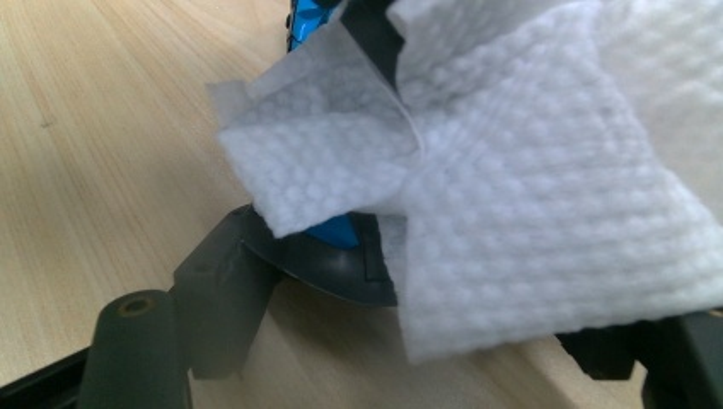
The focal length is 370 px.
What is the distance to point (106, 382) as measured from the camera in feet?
0.162

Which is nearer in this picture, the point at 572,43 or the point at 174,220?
the point at 572,43

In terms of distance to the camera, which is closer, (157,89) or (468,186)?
(468,186)

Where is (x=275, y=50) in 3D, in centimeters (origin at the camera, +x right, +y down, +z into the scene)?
(-3.6, -6.6, 15.6)

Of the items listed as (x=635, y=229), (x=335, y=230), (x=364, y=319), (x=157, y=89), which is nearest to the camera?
(x=635, y=229)

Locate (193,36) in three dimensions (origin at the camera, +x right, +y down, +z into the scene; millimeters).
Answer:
(-73, -74, 161)

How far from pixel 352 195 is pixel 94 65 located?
0.502ft

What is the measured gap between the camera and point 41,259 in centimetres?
11.0

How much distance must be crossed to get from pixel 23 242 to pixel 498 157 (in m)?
0.138

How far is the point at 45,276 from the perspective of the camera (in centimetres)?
10.7

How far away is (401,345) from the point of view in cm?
9.6

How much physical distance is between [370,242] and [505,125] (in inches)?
1.33

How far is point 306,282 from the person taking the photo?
0.251 feet

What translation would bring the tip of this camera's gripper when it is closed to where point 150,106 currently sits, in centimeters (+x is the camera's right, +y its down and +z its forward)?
(-8.9, -4.6, 2.9)

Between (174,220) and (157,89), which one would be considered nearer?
(174,220)

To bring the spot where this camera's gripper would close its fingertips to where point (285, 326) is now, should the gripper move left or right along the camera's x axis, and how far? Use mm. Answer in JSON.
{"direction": "left", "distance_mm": 29}

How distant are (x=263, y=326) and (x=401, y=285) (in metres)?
0.054

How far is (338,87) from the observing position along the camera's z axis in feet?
0.213

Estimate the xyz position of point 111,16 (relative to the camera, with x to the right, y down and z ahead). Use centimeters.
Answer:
(-11.5, -8.8, 17.0)

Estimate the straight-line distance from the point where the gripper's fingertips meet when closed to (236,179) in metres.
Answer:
0.054

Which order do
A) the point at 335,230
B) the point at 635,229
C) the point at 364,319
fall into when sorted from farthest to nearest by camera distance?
the point at 364,319 > the point at 335,230 > the point at 635,229

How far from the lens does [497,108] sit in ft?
0.206

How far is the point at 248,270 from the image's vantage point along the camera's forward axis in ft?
0.263

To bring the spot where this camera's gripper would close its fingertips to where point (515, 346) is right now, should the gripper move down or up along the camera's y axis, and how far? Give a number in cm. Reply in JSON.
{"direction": "down", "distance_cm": 2.9}

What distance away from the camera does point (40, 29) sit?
16.5 cm
